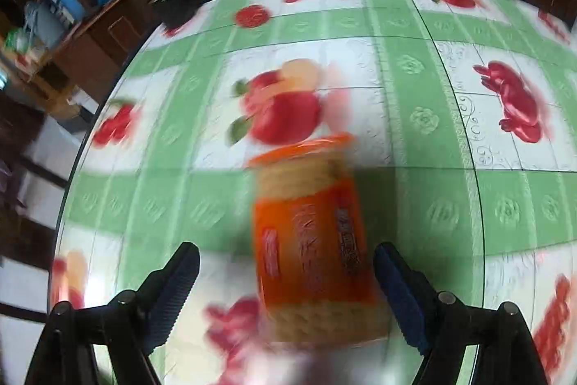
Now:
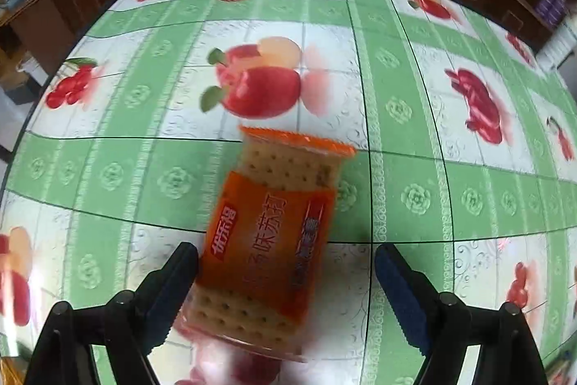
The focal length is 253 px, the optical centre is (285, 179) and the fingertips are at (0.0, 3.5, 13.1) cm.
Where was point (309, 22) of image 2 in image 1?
[328, 38]
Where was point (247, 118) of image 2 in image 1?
[273, 146]
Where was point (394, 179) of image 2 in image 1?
[421, 195]
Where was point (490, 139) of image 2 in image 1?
[528, 138]
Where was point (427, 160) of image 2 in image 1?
[456, 171]
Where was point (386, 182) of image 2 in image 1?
[412, 199]
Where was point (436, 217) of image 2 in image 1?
[465, 233]
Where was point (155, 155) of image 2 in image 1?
[192, 187]
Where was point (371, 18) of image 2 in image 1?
[391, 22]
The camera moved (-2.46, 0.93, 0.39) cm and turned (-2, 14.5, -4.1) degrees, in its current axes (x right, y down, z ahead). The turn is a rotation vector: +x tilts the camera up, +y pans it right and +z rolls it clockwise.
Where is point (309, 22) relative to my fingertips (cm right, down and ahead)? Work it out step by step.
Match in image 1: (328, 38)
Lens distortion: too large to triangulate
Depth ~ 20.0 cm
Right of the camera ~ 2.2 cm
Down from the camera ~ -14.4 cm
Offset = (right, down, depth) - fingertips = (2.2, -14.4, 20.0) - (0.0, 3.5, 13.1) = (2.2, -17.9, 6.9) cm
Between the fingers? no
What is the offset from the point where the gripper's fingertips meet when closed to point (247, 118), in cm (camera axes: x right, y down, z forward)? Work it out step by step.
Match in image 1: (273, 146)
Lens distortion: small
With the camera's turn undone = (273, 146) rotated by (2, -14.5, 4.1) degrees = (209, 132)
Disparity in x = 209 - 247 = -38 px
Pixels from centre = 209 - 285 = -76 px
Depth = (focal length * move right - pixels from centre * move ahead) / disparity = (253 * (-2.46) - (-76) * 0.39) / (-38) = (-622.38 - (-29.64)) / (-38) = -592.74 / (-38) = 15.6 cm
Right of the camera = (x - centre x) * depth / focal length = (247 - 285) * 15.6 / 253 = -2.3 cm
Down from the camera = (y - centre y) * depth / focal length = (118 - 179) * 15.6 / 253 = -3.8 cm
Offset = (right, down, depth) - fingertips = (-2.3, -3.8, 15.6) - (0.0, 3.5, 13.1) = (-2.3, -7.3, 2.5) cm
Between the fingers? no
